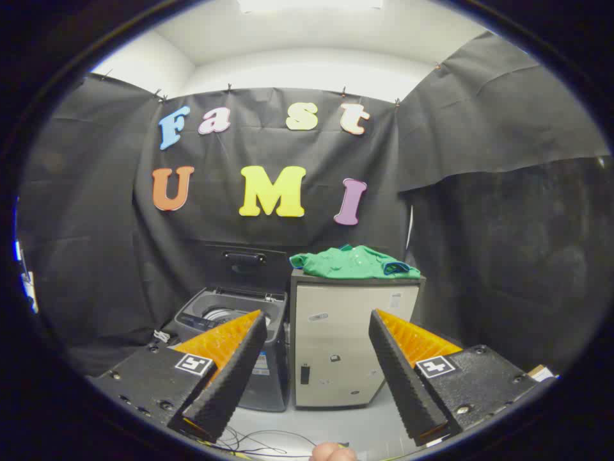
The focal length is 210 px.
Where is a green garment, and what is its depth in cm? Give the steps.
Location: (339, 263)
Edges: (290, 261), (400, 261)
Apparent span = 400 - 290 = 110 px
Physical span: about 31.8 cm
Depth = focal length * physical span / apparent span = 210 * 31.8 / 110 = 60.7 cm
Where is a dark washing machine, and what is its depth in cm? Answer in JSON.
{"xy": [248, 271], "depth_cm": 80.9}
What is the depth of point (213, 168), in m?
0.996
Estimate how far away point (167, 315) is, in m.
0.994
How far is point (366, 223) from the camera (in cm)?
117.0
